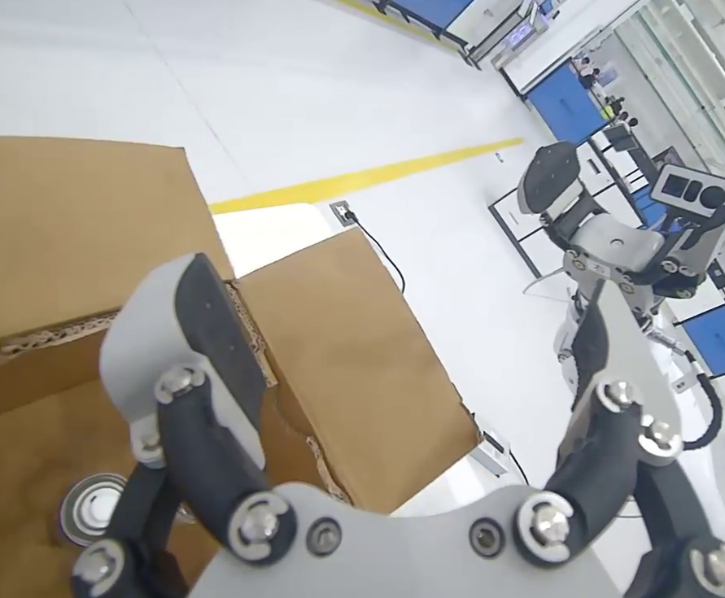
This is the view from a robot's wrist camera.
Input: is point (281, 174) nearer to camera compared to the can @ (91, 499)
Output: No
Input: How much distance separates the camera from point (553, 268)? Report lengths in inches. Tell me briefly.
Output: The range from the camera to point (553, 268) is 114.3 in.
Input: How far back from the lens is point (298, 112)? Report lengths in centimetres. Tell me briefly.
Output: Point (298, 112) has a depth from the camera of 184.1 cm.
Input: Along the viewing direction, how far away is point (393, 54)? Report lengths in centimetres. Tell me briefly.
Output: Point (393, 54) appears at a camera distance of 303.5 cm.
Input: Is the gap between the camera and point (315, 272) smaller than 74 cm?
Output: Yes
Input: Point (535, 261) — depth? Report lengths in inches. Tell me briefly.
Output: In camera coordinates, point (535, 261) has a depth of 115.2 in.
